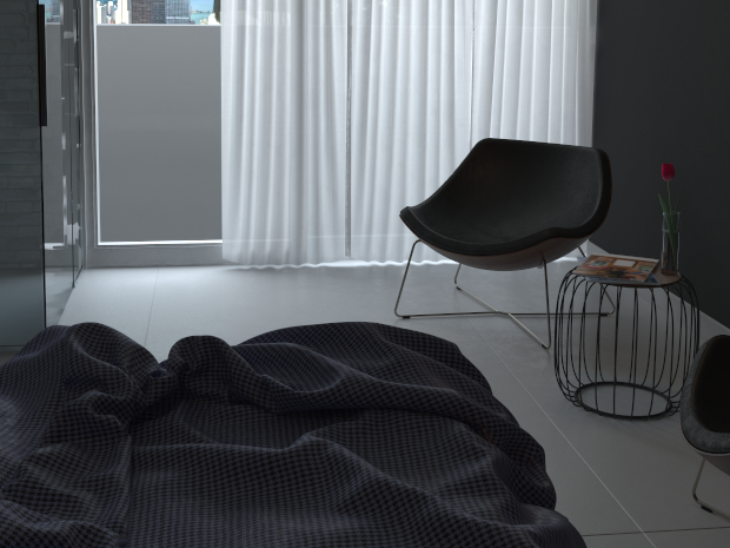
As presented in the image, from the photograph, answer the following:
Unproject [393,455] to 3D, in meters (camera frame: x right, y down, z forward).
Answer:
(0.05, 0.29, 1.77)

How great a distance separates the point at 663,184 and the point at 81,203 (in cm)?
266

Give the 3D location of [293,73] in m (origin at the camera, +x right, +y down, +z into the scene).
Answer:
(-0.34, -0.96, 4.90)

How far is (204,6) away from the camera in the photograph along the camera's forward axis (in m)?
4.86

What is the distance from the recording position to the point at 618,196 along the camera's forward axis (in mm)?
4910

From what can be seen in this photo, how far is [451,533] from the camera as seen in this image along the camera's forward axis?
4.93ft

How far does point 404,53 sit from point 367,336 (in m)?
3.09

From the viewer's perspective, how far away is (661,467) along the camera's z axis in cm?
305

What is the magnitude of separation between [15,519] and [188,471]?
34 centimetres

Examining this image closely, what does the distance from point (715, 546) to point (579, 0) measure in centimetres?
311

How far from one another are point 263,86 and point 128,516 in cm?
349

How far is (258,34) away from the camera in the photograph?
4847 mm

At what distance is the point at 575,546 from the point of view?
1.65 metres

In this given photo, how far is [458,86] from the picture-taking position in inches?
198

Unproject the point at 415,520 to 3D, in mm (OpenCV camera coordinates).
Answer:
(71, 346, 1548)

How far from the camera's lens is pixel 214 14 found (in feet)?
16.0

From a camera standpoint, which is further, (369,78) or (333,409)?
(369,78)

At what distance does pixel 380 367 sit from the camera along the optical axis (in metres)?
2.01

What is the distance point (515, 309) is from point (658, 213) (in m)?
0.74

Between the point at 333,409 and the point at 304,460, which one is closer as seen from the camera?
the point at 304,460

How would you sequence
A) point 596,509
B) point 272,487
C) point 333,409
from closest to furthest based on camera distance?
point 272,487, point 333,409, point 596,509

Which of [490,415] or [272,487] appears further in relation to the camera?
[490,415]

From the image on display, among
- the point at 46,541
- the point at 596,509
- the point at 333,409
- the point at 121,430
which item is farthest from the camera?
the point at 596,509
